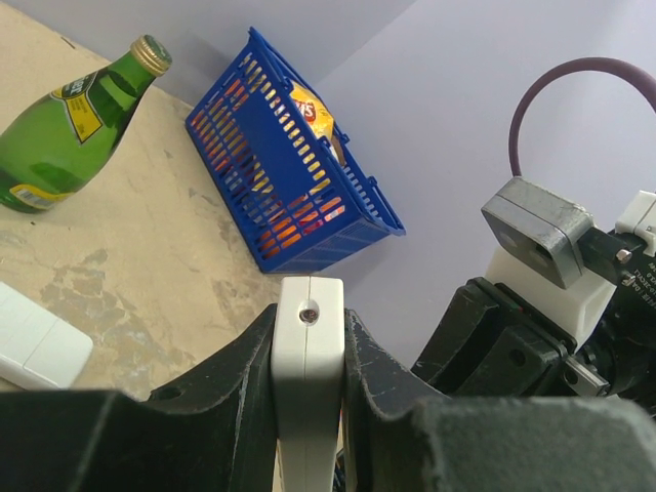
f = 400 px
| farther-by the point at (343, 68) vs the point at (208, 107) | 24.7cm |
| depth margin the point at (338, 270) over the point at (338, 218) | 31.3cm |
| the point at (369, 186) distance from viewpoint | 83.4cm |
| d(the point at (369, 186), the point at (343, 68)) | 32.2cm |
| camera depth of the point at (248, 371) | 8.6cm |
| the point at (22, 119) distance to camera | 30.9cm |
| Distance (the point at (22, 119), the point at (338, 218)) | 38.2cm |
